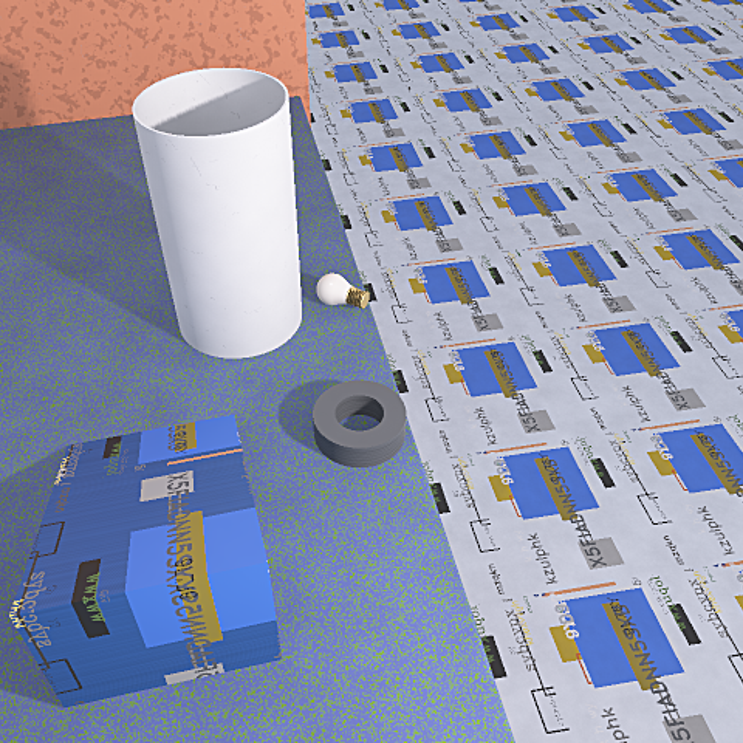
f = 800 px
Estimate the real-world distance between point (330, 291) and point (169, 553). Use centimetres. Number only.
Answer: 29.1
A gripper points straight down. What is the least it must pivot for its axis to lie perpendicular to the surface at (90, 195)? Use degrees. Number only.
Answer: 0
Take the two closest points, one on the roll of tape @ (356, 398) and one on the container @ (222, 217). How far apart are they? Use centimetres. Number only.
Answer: 7.4
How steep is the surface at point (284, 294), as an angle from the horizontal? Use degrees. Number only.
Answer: 89
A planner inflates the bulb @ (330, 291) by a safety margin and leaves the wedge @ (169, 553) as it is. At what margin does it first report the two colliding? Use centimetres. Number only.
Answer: 12.7
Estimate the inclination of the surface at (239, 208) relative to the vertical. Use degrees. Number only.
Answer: 0
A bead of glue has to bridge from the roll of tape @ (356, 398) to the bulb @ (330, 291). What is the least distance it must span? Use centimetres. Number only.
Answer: 8.9
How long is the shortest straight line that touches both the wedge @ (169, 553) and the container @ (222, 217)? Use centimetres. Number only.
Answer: 5.7
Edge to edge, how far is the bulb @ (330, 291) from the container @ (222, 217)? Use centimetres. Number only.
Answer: 1.3
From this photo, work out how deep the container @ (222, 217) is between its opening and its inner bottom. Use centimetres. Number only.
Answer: 17.5
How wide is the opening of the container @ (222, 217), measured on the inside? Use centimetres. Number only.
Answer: 9.5
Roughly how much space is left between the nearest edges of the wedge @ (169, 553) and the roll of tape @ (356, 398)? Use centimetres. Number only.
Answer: 4.9
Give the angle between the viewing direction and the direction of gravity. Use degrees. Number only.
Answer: 46
